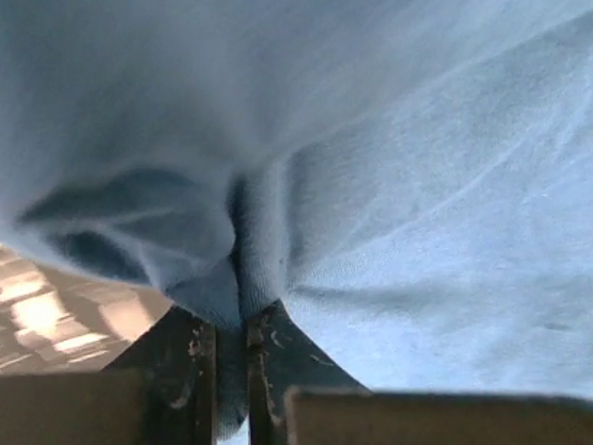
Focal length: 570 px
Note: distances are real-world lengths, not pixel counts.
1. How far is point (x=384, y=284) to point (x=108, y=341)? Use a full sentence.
The actual distance between point (x=384, y=284) and point (x=108, y=341) is close to 0.169 m.
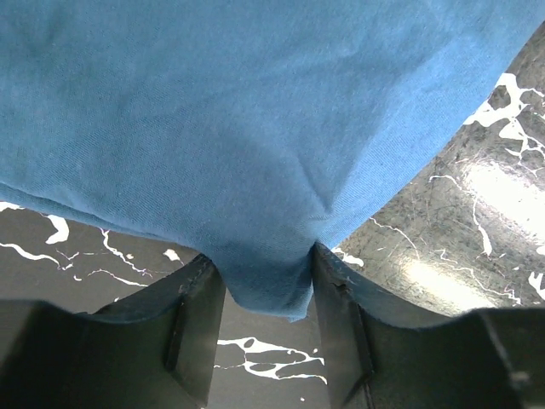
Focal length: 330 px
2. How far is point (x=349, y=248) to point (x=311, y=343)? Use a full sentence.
The actual distance between point (x=349, y=248) and point (x=311, y=343) is close to 0.061 m.
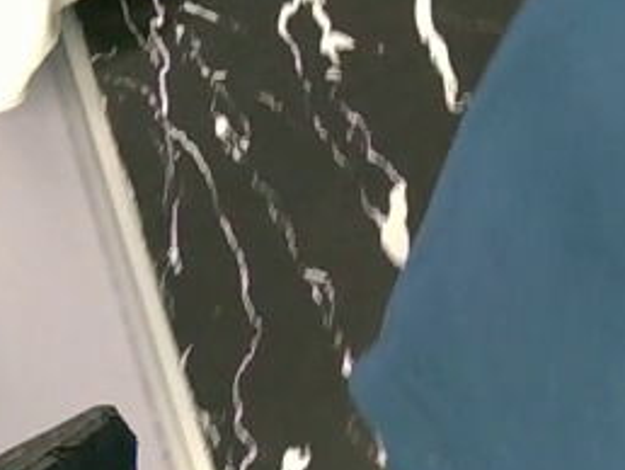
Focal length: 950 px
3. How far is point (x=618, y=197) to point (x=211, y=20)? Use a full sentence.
The actual distance between point (x=618, y=197) and point (x=211, y=20) is close to 0.172 m.
